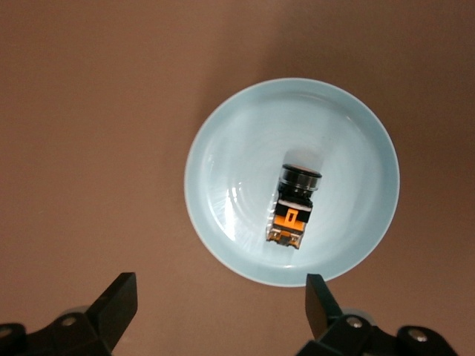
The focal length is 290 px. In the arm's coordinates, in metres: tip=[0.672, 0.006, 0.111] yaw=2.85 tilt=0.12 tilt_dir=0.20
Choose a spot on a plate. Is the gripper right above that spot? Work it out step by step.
Plate: pixel (300, 122)
Spot straight below the gripper: (241, 229)
Gap right in the image ≈ 0.055 m
Gap up in the image ≈ 0.099 m
Image right, in the arm's axes = (cos(yaw), sin(yaw)) = (cos(2.85), sin(2.85)) = (-0.958, 0.287)
Image up, in the arm's axes = (-sin(yaw), cos(yaw)) = (-0.287, -0.958)
Move = gap right × image right + gap up × image up = 0.055 × (-0.958, 0.287) + 0.099 × (-0.287, -0.958) = (-0.081, -0.079) m
Goal = tip + move = (0.672, 0.006) + (-0.081, -0.079) = (0.591, -0.073) m
Distance to move = √((-0.081)² + (-0.079)²) = 0.113 m
Lined up (within 0.02 m)? 0.113 ≥ 0.02, so no
